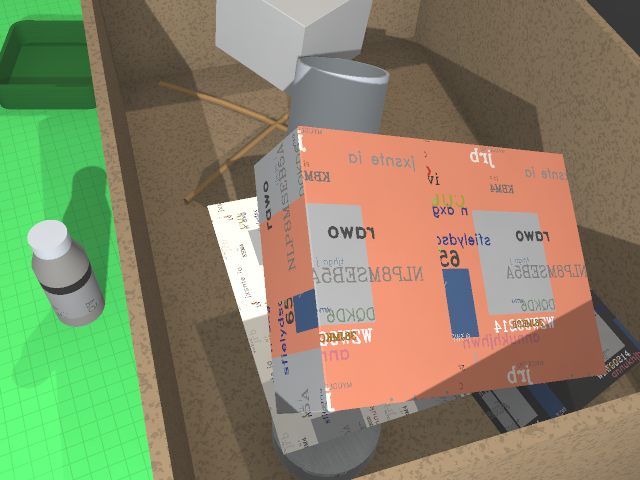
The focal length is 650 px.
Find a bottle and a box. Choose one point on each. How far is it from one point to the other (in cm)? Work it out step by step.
Bottle: at (65, 274), depth ~ 52.3 cm
Box: at (418, 270), depth ~ 37.7 cm
Difference in the image plane ~ 26.2 cm
Depth difference = 52.3 - 37.7 = 14.6 cm
Distance = sqrt(difference in the image plane**2 + depth difference**2) = sqrt(26.2**2 + 14.6**2) = 30.0 cm
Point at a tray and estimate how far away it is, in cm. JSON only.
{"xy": [46, 64], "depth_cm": 79.5}
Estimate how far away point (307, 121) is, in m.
0.540
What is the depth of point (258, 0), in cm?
55.9
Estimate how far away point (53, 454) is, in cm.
51.2
